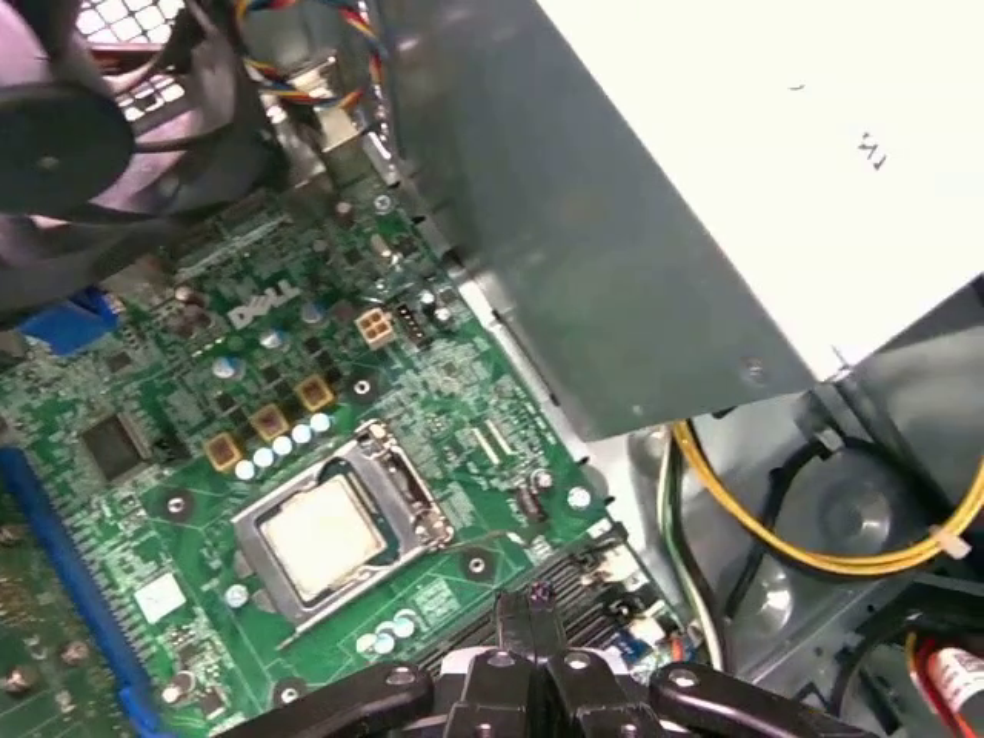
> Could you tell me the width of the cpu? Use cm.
3.3 centimeters.
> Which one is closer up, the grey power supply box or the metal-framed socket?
The grey power supply box.
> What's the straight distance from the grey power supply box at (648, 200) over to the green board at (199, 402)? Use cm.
18.0 centimeters.
